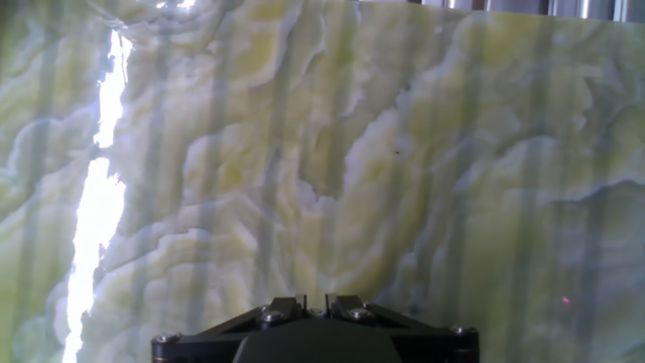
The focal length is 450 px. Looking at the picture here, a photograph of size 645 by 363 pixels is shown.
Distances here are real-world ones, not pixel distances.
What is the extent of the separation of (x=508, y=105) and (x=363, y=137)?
0.091m

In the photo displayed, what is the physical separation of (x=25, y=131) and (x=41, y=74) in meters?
0.040

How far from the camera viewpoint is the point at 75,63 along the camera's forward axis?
0.307m

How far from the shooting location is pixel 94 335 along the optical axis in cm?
30.3

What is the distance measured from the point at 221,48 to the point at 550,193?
226 mm

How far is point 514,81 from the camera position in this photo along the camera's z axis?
0.921 feet

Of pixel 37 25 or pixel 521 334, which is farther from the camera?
pixel 37 25

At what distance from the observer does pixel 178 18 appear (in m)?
0.301

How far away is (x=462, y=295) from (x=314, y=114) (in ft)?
0.479

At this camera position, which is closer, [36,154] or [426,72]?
[426,72]

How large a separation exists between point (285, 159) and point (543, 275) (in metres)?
0.174

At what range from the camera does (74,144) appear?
12.05 inches

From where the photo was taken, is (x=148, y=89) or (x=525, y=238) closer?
(x=525, y=238)

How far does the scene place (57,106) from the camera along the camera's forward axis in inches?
12.10

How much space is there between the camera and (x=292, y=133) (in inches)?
11.52

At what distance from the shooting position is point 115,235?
302 mm

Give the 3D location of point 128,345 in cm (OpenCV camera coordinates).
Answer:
(-12.9, 11.0, 30.0)

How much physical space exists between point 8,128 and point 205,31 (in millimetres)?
151

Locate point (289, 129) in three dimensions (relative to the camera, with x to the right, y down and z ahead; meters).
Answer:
(-0.023, -0.031, 0.293)

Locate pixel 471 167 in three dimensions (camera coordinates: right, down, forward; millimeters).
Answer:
(90, -6, 282)

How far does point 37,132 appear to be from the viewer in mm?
308
